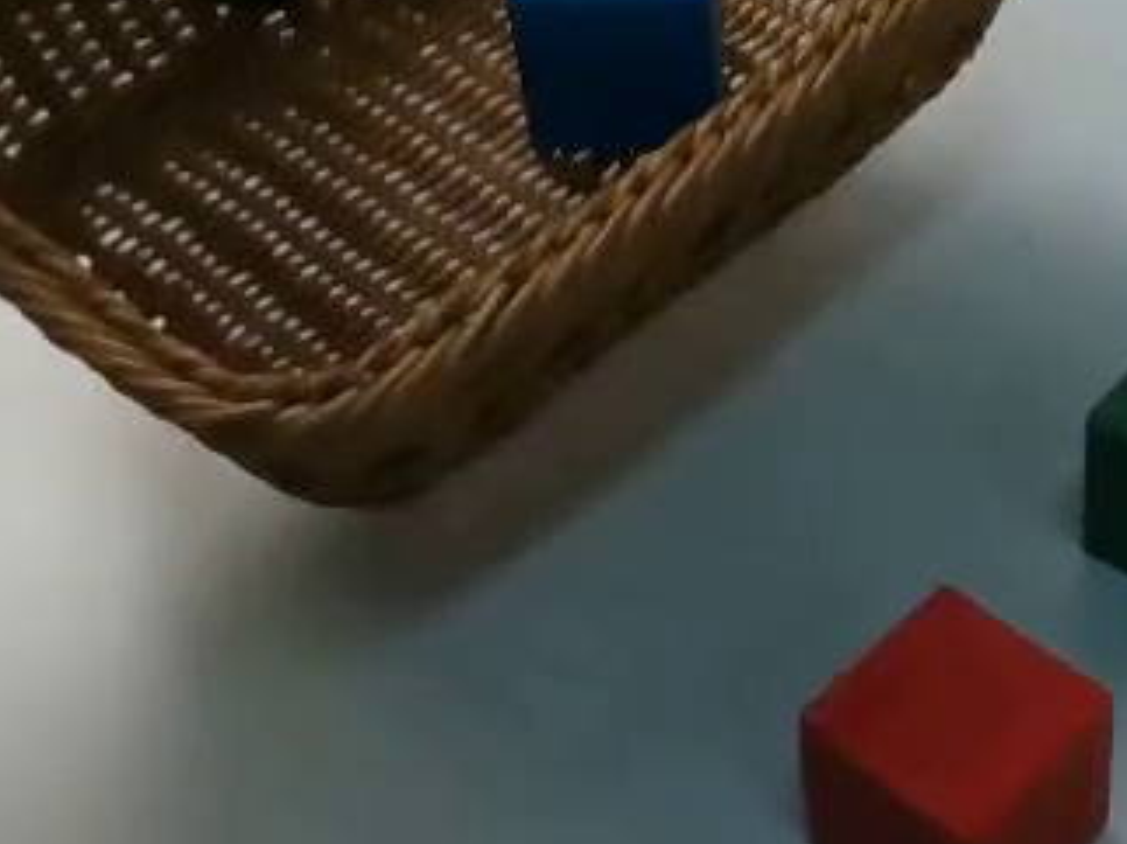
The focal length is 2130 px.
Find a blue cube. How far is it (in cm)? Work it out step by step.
Pixel: (614, 8)
Endpoints: (509, 15), (719, 15)
Size in the image = 719 - 509 = 210 px
Actual size: about 5.1 cm
Distance = focal length * actual size / size in the image = 2130 * 5.1 / 210 = 51.7 cm
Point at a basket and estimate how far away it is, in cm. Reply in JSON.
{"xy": [824, 134], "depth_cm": 51.0}
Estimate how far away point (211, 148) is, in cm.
56.0
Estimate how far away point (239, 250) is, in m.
0.536
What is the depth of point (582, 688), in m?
0.521
